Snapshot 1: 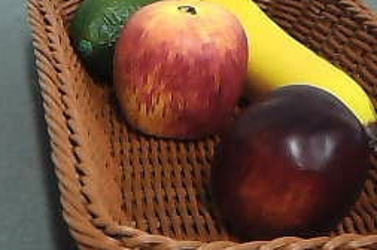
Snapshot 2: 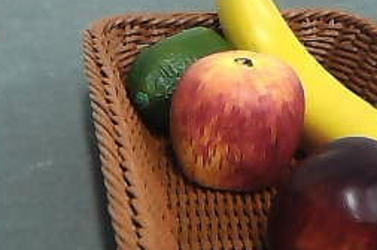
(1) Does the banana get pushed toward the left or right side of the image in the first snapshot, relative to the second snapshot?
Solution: left
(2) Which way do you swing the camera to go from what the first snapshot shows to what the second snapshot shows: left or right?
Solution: left
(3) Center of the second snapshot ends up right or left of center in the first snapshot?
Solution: left
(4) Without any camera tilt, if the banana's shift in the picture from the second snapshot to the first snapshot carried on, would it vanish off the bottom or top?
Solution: top
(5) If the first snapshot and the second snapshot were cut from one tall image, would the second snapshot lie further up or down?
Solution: up
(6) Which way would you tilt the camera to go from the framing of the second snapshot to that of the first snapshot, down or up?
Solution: down
